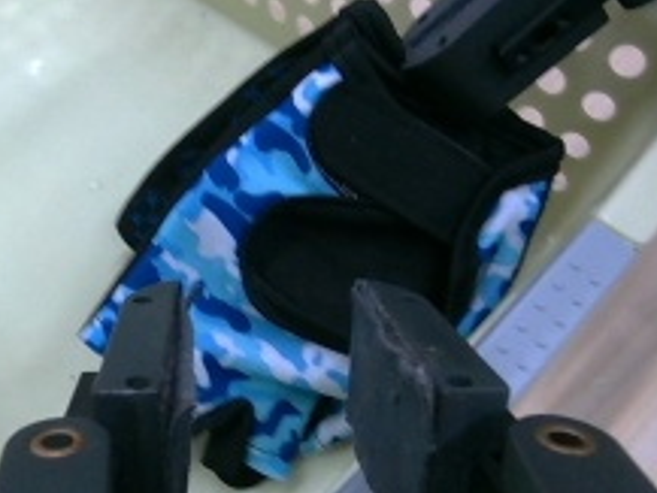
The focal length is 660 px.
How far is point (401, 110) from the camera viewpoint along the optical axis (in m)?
0.161

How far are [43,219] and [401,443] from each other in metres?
0.191

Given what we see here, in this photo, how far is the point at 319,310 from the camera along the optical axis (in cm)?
16.7

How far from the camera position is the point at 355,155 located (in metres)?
0.161

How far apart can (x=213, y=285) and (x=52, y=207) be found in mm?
98

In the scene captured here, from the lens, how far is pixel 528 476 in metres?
0.065

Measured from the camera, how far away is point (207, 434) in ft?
0.604

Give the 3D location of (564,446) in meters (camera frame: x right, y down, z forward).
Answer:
(0.024, 0.021, 0.071)

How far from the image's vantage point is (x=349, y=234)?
0.169 m

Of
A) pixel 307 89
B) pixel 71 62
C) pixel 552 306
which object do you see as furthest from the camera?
pixel 71 62

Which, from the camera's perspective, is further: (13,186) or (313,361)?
(13,186)

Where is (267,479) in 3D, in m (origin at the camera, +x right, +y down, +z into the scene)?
(-0.018, 0.068, 0.187)

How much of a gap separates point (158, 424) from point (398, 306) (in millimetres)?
40

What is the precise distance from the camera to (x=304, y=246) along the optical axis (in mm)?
168

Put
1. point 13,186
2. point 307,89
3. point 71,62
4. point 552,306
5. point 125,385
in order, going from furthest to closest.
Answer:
point 71,62 > point 13,186 > point 307,89 > point 552,306 > point 125,385

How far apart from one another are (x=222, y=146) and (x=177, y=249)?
0.099ft

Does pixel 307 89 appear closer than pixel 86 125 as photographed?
Yes

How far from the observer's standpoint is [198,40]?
0.281 m

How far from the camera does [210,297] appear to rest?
174mm

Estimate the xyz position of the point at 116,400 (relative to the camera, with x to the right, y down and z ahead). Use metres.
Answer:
(-0.023, 0.017, 0.069)

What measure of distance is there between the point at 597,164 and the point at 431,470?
0.522 ft

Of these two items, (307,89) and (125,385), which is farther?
(307,89)

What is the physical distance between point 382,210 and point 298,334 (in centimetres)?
3.8
